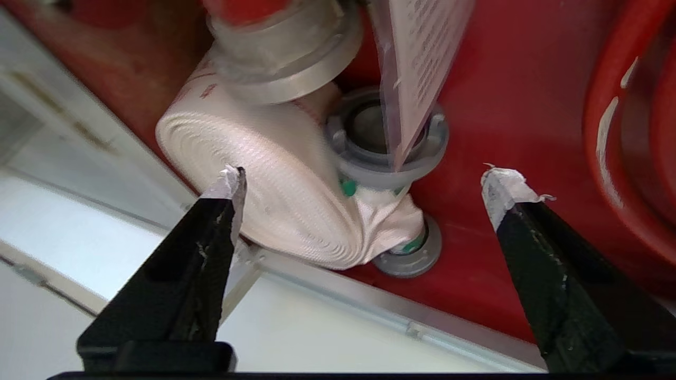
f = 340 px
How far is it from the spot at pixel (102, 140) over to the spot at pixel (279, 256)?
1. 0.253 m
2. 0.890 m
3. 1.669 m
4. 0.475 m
1

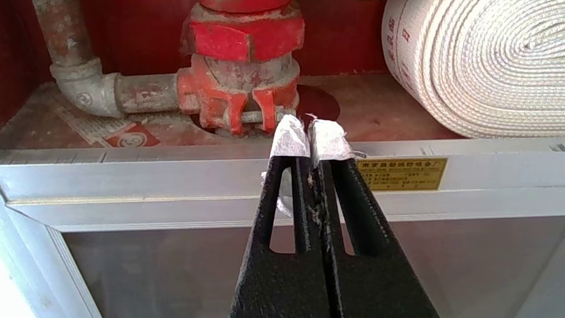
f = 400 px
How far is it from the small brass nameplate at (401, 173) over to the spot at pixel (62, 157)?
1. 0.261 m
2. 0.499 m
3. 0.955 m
1

